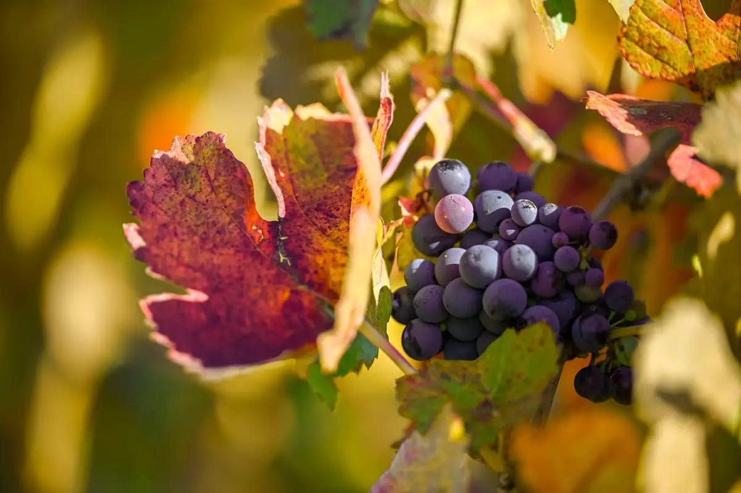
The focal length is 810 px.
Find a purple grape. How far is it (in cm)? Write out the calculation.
Position in the image: (504, 299)
Edge pixels: (484, 308), (525, 291)
Size in the image = sqrt((525 - 484)**2 + (308 - 291)**2) = 44 px
Actual size ~ 1.4 cm
Depth = focal length * actual size / size in the image = 810 * 1.4 / 44 = 25.8 cm
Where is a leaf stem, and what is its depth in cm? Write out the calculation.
Position in the image: (386, 348)
Edge pixels: (362, 324), (414, 374)
Size in the image = sqrt((414 - 362)**2 + (374 - 324)**2) = 72 px
Actual size ~ 2.3 cm
Depth = focal length * actual size / size in the image = 810 * 2.3 / 72 = 25.9 cm
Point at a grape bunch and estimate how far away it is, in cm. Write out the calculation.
Position in the image: (515, 277)
Edge pixels: (417, 222), (635, 346)
Size in the image = sqrt((635 - 417)**2 + (346 - 222)**2) = 251 px
Actual size ~ 8.3 cm
Depth = focal length * actual size / size in the image = 810 * 8.3 / 251 = 26.8 cm
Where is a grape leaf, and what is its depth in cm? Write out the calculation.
Position in the image: (244, 247)
Edge pixels: (180, 362), (322, 107)
Size in the image = sqrt((322 - 180)**2 + (362 - 107)**2) = 292 px
Actual size ~ 9.7 cm
Depth = focal length * actual size / size in the image = 810 * 9.7 / 292 = 26.9 cm
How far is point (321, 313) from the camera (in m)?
0.277
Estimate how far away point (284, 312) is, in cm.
27.4
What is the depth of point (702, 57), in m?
0.267
